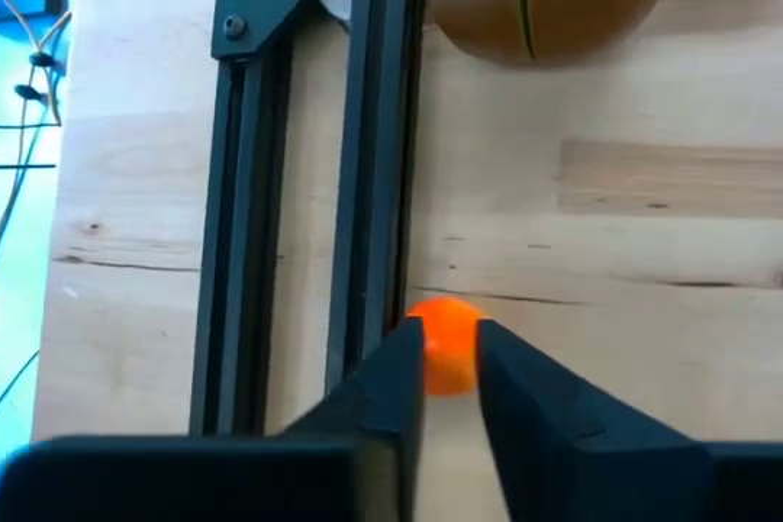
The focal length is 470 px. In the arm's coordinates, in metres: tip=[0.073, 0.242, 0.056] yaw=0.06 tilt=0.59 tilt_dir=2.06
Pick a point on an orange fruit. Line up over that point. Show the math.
Orange fruit: pixel (444, 322)
Going straight down, the gripper lands at: (461, 347)
Error right in the picture ≈ -0.006 m
Error up in the picture ≈ 0.007 m
Picture right, in the arm's axes = (cos(yaw), sin(yaw)) = (cos(0.06), sin(0.06)) = (0.998, 0.060)
Picture up, in the arm's axes = (-sin(yaw), cos(yaw)) = (-0.060, 0.998)
Move = error right · picture right + error up · picture up = -0.006 · (0.998, 0.060) + 0.007 · (-0.060, 0.998) = (-0.006, 0.007) m
New position = tip + move = (0.073, 0.242) + (-0.006, 0.007) = (0.067, 0.249) m
Length of the move = √((-0.006)² + 0.007²) = 0.009 m
Lined up already (within 0.02 m)? 0.009 < 0.02, so yes
